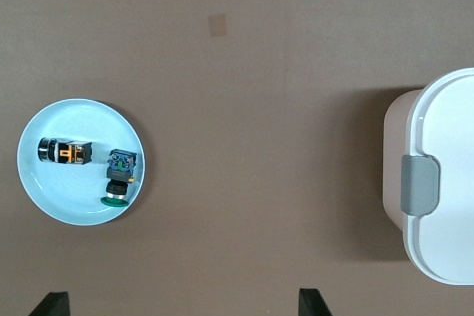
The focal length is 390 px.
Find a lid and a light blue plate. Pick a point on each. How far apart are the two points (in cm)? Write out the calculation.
Lid: pixel (466, 147), depth ≈ 39.6 cm
Light blue plate: pixel (69, 192), depth ≈ 57.3 cm
Difference across the image ≈ 47.7 cm
Depth difference = 57.3 - 39.6 = 17.7 cm
Straight-line distance = sqrt(difference across the image^2 + depth difference^2) = sqrt(47.7^2 + 17.7^2) = 50.9 cm
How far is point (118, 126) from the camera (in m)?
0.56
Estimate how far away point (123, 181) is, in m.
0.54
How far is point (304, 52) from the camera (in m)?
0.54
